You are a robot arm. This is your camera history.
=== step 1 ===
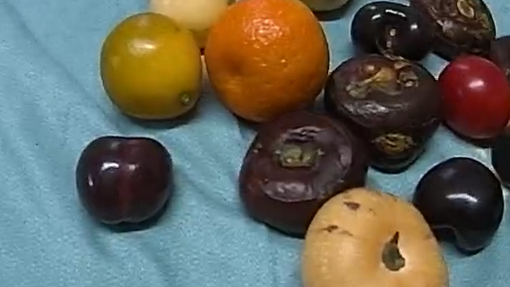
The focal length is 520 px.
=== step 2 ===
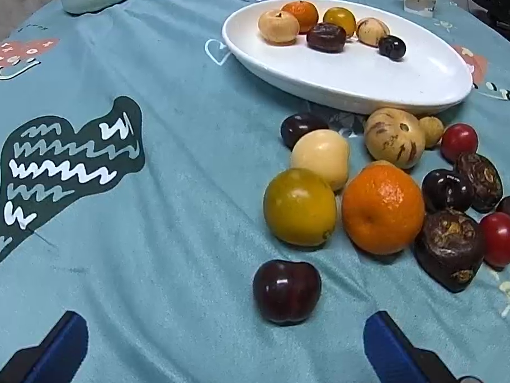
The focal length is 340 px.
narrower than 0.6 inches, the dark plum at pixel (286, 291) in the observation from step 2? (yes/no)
no
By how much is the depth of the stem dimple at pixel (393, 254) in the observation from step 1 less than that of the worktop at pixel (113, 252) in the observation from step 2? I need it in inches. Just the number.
1.9
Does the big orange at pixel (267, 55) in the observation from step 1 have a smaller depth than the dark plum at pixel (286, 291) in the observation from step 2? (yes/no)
no
